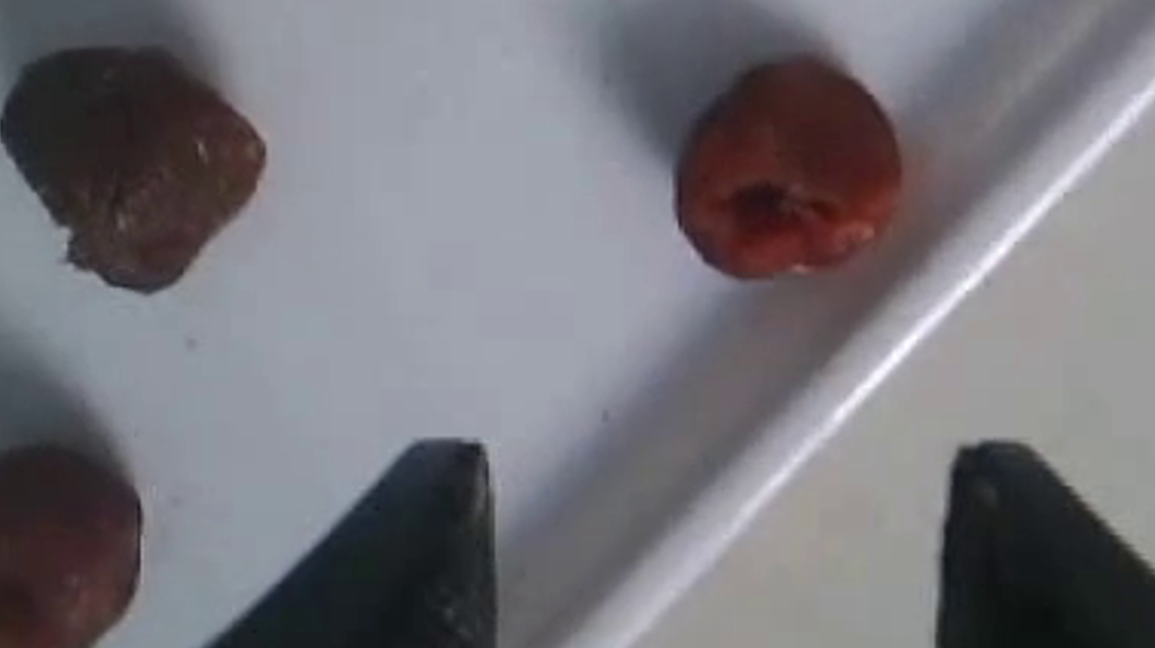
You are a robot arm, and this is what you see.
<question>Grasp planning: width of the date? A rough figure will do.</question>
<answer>Approximately 27 millimetres.</answer>
